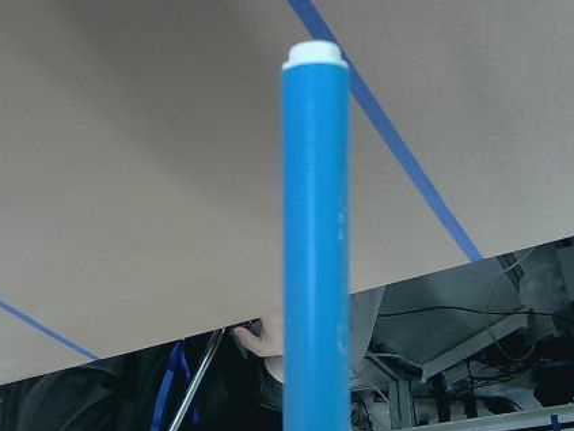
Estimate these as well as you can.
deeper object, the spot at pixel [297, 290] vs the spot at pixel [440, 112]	the spot at pixel [440, 112]
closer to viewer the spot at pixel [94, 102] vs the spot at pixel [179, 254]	the spot at pixel [94, 102]
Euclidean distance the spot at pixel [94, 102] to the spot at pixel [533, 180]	28.4 cm
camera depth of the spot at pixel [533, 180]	41.7 cm
